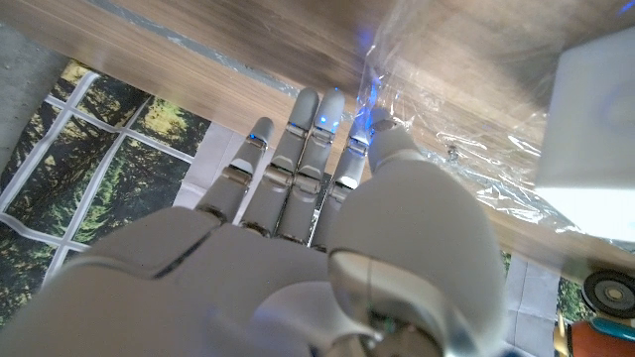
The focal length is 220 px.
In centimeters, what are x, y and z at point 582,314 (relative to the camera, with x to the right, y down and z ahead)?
(61.8, 28.2, 52.1)

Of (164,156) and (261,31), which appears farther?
(164,156)

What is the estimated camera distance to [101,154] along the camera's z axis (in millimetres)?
397

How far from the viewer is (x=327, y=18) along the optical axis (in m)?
0.113

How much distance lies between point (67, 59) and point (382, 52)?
58.4 cm

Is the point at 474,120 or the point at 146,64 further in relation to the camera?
the point at 146,64

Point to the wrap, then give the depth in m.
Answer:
(476, 159), 0.176 m

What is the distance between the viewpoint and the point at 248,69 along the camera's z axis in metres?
0.192

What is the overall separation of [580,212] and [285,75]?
183 millimetres

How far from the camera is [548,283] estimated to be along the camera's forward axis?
0.514 metres

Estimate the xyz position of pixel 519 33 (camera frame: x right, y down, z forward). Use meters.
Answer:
(0.077, -0.055, 0.086)

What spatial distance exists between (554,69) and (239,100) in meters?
0.270

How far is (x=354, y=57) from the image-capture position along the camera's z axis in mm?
130

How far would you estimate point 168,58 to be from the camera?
23.4cm

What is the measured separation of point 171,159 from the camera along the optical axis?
0.415 m

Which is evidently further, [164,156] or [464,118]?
[164,156]

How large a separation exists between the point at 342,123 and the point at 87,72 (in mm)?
511

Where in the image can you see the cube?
[595,128]

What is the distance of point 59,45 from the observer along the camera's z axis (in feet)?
1.150
